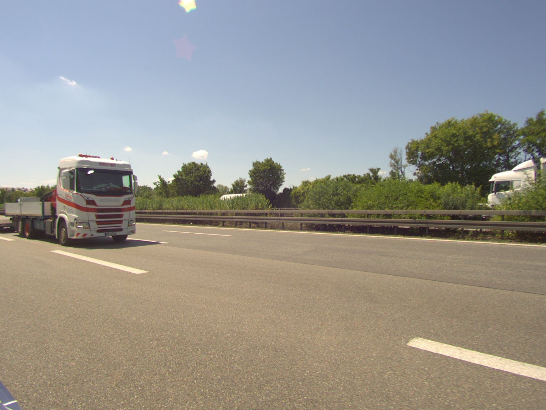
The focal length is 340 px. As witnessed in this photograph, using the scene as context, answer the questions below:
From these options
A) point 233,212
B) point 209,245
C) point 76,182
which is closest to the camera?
point 209,245

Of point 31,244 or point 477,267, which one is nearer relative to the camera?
point 477,267

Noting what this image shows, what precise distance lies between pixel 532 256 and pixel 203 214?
20111 millimetres

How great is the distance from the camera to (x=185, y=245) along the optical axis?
43.2 ft

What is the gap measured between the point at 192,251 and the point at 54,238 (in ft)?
23.8

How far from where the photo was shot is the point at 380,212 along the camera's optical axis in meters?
16.3

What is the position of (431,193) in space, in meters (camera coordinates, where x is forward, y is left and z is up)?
(16.16, -7.26, 0.53)

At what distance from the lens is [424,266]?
321 inches

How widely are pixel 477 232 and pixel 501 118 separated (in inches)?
958

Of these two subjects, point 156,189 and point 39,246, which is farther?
point 156,189

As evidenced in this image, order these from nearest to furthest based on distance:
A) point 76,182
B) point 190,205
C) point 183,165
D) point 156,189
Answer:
point 76,182, point 190,205, point 183,165, point 156,189

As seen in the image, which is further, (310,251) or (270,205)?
(270,205)

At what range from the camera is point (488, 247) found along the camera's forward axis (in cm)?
1165

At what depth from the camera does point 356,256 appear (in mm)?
9779

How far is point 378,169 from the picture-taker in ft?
139

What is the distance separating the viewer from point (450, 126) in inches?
1435

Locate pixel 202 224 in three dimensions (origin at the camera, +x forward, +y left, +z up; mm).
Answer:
(26424, 5518, -1475)

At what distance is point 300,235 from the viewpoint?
54.9ft

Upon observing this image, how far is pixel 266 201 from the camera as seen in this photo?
77.9 ft

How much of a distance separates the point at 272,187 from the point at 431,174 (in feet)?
71.2

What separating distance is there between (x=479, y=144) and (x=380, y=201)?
2313 centimetres

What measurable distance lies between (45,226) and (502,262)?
16.2 metres

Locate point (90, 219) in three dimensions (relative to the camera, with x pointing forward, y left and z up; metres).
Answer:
(14.51, 8.03, -0.61)
